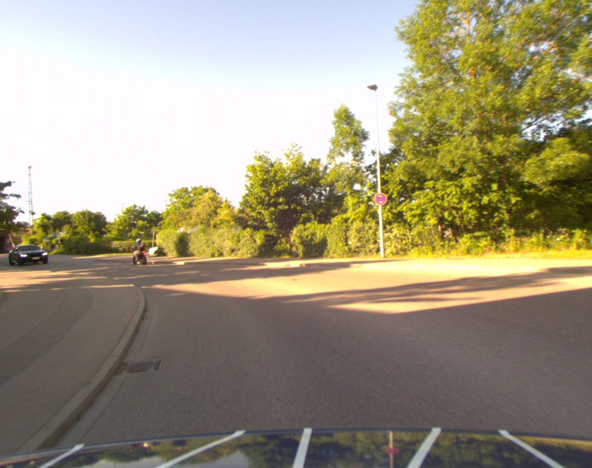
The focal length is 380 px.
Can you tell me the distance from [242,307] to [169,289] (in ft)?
16.8

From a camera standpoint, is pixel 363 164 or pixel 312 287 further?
pixel 363 164

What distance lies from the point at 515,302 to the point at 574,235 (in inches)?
529

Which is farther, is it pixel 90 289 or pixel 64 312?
pixel 90 289

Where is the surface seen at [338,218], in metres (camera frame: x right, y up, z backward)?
(2.48, 0.85, -21.22)

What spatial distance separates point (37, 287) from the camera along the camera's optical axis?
14.2 meters

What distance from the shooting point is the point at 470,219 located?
1706cm

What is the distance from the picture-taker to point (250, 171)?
23948 mm

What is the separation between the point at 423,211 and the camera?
58.9 ft

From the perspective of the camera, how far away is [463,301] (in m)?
8.13

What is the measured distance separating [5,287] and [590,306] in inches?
720

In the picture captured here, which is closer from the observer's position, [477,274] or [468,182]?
[477,274]

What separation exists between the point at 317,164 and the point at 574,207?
13.6 m

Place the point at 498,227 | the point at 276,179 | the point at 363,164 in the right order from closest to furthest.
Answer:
the point at 498,227 < the point at 363,164 < the point at 276,179

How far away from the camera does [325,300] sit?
30.4ft

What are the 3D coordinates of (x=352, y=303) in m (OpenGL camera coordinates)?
(1.34, -1.60, -8.76)

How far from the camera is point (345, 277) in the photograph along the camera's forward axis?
1347cm

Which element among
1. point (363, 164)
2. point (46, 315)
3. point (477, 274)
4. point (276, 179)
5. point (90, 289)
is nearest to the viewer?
point (46, 315)

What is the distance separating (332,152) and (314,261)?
5.81m

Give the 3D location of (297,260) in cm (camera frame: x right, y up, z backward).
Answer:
(16, -151, -2157)

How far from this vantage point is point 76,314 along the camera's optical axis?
28.9 ft

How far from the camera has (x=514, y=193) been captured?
15425 mm

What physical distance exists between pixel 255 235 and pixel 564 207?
1805cm
